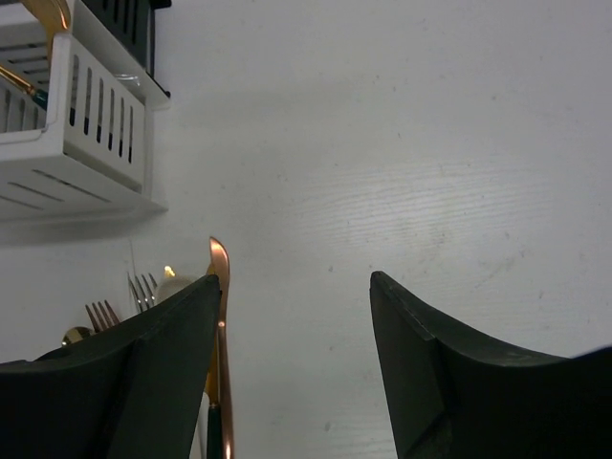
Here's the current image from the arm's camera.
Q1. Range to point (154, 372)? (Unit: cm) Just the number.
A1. 8.5

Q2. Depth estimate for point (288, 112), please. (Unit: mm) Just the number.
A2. 342

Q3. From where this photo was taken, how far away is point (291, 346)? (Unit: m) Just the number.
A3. 0.307

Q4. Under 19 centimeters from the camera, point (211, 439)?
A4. Nope.

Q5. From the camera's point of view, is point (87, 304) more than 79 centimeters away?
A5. Nope.

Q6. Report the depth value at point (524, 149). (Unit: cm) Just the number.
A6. 31.3

